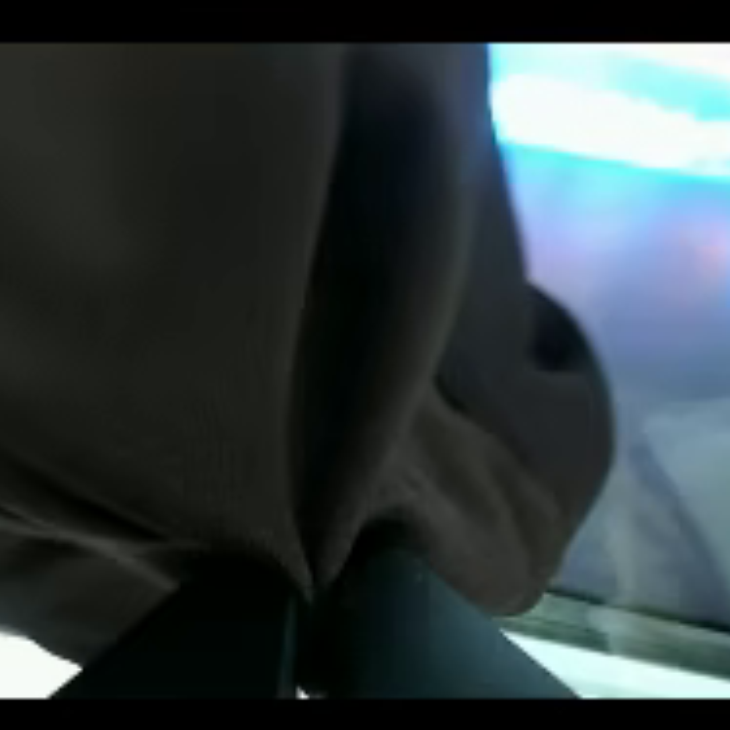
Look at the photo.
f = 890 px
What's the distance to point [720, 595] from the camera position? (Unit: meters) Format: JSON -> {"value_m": 0.43}
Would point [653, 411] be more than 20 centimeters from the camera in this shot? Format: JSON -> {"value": true}
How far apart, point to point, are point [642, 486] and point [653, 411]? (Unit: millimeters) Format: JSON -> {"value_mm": 34}
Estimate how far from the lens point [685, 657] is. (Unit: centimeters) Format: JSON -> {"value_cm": 43}
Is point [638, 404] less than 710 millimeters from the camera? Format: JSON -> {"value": true}
